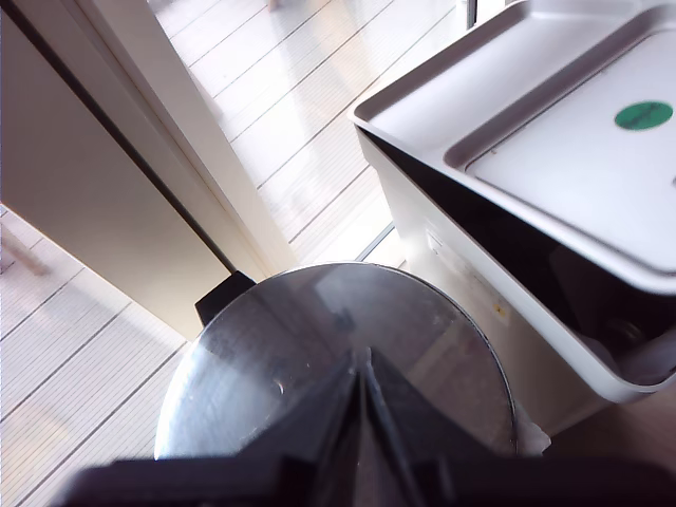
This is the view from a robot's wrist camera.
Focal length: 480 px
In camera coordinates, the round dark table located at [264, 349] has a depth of 0.421 metres.
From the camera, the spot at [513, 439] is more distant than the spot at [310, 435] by 0.262 metres.
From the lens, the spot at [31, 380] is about 1.152 metres away.
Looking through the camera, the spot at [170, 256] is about 0.529 metres away.
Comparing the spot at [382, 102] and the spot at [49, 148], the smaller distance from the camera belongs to the spot at [49, 148].
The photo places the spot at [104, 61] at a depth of 0.373 metres.
